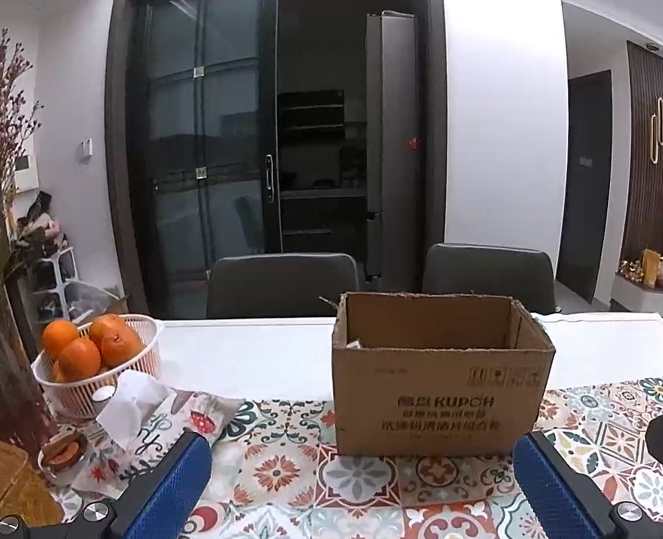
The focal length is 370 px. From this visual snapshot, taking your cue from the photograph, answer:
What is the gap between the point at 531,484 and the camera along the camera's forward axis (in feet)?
0.270

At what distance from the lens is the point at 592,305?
253.9cm

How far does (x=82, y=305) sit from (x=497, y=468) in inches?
73.61

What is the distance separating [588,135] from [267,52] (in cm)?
286.6

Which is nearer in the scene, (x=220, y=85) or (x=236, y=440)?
(x=236, y=440)

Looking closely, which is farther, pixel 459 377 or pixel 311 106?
pixel 311 106

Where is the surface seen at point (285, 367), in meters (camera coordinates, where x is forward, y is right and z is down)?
(0.592, -0.078, 0.160)

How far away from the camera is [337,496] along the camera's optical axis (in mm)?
328

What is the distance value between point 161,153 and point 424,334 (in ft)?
5.282

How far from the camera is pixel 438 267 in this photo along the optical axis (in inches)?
36.74

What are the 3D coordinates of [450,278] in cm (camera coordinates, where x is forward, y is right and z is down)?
(92.5, 30.8, 1.8)

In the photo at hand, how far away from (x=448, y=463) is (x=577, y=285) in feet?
11.004

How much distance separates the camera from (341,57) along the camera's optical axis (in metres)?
1.648

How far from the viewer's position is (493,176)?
143.9 cm

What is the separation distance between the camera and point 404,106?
62.46 inches

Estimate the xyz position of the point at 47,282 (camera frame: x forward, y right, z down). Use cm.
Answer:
(145.2, -143.8, -0.6)

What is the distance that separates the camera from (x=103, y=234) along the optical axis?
1593mm

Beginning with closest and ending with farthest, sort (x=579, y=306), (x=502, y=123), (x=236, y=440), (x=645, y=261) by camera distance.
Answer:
(x=236, y=440) < (x=502, y=123) < (x=645, y=261) < (x=579, y=306)

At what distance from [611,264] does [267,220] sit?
2.606 metres

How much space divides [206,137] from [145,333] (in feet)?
4.010

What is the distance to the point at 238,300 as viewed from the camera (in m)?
0.849

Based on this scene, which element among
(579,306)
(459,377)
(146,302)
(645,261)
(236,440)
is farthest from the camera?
(579,306)

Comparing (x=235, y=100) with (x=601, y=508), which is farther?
(x=235, y=100)
